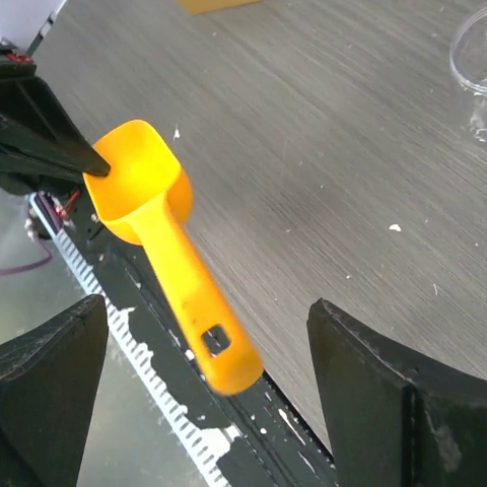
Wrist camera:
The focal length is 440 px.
Would you say the handle at pixel 231,367 is wider than 1 cm? Write 1 for yes and 0 for no.
1
Which of the handle at pixel 231,367 and the scoop is the camera farther from?
scoop
